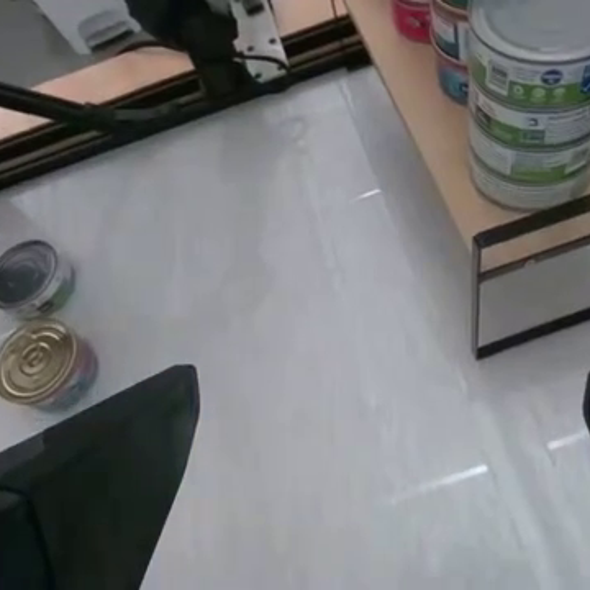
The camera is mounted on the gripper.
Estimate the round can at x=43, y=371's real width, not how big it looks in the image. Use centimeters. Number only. 9.2
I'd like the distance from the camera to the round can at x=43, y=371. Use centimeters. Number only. 49.9
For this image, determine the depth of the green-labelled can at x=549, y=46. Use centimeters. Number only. 25.4
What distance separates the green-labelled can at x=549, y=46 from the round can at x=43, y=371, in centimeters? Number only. 49.4
